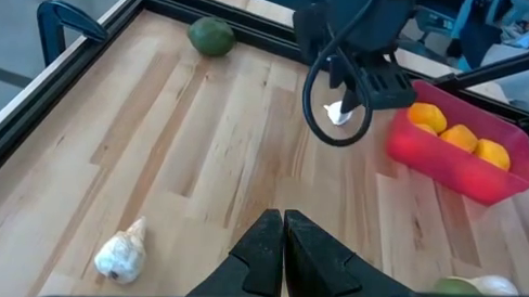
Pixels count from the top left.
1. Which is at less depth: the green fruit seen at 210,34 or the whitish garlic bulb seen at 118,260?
The whitish garlic bulb
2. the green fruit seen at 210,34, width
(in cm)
About 6.2 cm
